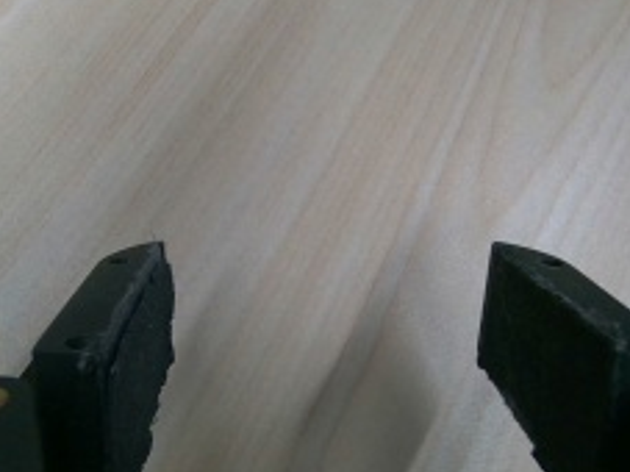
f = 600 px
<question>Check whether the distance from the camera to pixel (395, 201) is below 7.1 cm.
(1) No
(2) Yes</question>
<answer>(1) No</answer>
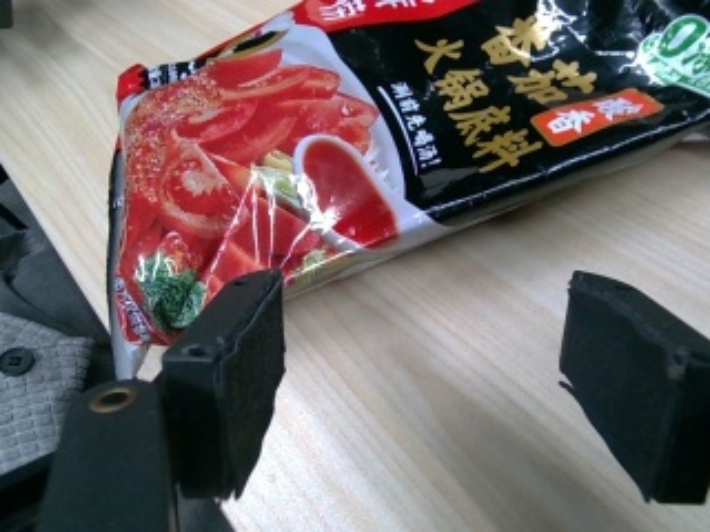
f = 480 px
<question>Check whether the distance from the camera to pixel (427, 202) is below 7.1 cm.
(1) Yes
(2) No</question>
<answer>(2) No</answer>
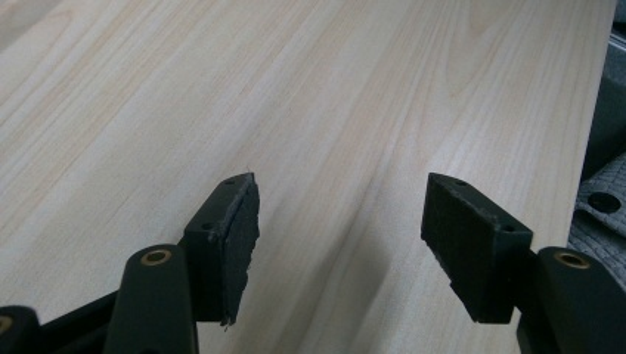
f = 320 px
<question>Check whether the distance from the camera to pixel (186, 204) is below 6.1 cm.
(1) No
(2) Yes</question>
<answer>(1) No</answer>
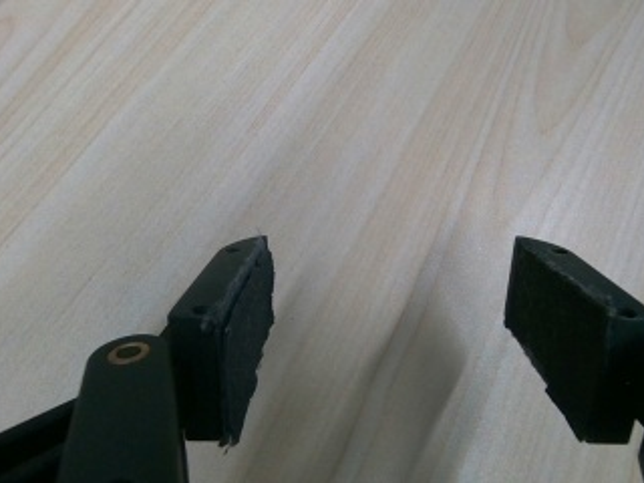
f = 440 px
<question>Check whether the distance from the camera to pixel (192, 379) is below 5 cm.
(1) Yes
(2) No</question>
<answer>(2) No</answer>
